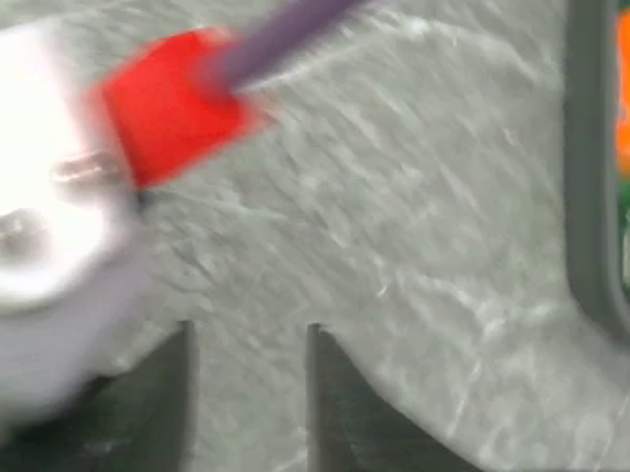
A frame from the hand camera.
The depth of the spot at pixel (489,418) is 52.5 centimetres.
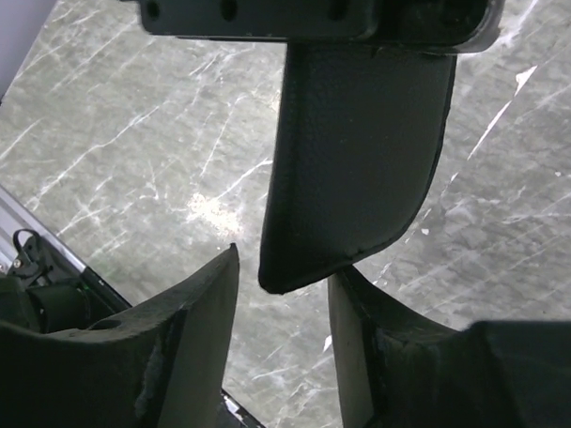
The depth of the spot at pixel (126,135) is 43.1 centimetres.
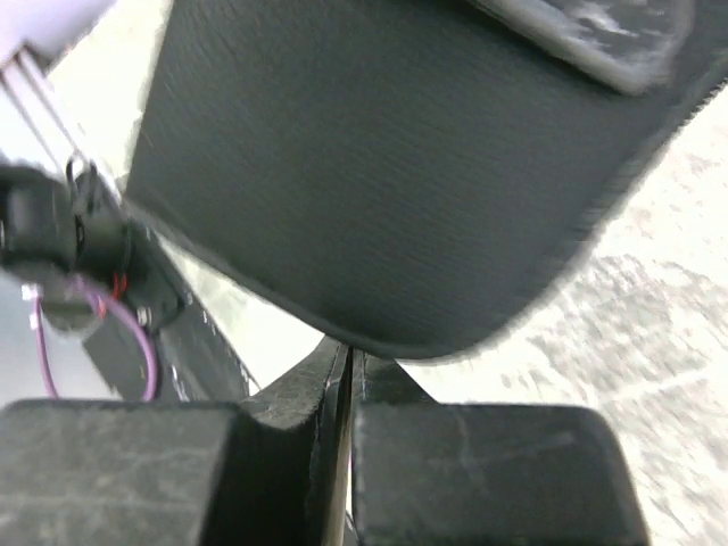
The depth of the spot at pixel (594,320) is 35.9 centimetres.
